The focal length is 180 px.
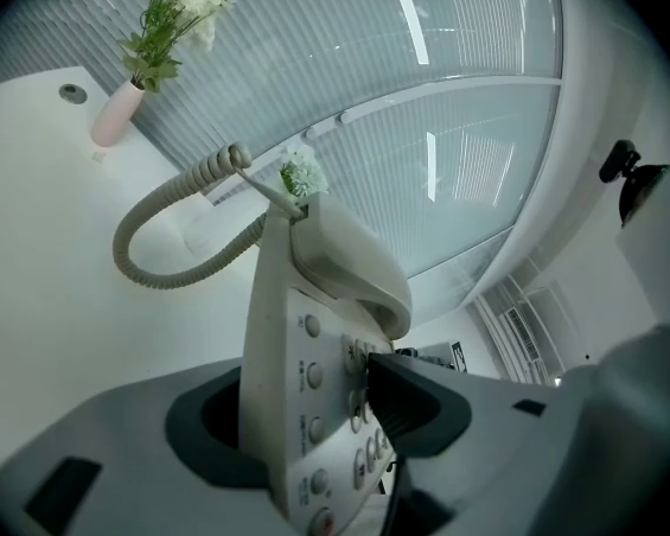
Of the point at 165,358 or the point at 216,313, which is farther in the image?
the point at 216,313

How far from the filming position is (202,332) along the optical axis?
0.255 meters

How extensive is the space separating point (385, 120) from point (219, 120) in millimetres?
446

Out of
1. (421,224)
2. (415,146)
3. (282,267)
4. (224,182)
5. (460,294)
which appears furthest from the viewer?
(460,294)

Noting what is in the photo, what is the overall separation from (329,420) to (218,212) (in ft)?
1.166

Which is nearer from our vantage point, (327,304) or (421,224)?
(327,304)

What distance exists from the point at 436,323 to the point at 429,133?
3.391 meters

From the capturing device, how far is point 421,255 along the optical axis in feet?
3.539

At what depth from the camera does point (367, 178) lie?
57.4cm

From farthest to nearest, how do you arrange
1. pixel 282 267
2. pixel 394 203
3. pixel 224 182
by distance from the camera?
pixel 394 203 → pixel 224 182 → pixel 282 267

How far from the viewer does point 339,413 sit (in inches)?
2.47

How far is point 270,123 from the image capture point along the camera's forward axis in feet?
1.185

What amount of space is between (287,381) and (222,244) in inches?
13.28

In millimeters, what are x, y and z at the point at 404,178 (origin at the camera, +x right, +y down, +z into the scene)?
(263, -333, 612)

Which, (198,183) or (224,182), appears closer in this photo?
(198,183)

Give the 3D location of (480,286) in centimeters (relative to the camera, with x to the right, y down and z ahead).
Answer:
(221.4, 26.3, 232.0)

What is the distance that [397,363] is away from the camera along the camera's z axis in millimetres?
73

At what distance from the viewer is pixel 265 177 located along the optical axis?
0.460 meters

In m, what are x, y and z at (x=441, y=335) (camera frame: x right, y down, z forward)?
(1.970, 1.212, 2.929)

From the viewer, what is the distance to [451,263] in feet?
4.366

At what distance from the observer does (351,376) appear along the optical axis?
77 mm

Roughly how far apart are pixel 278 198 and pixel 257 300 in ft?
0.149

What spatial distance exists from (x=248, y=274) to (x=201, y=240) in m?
0.195
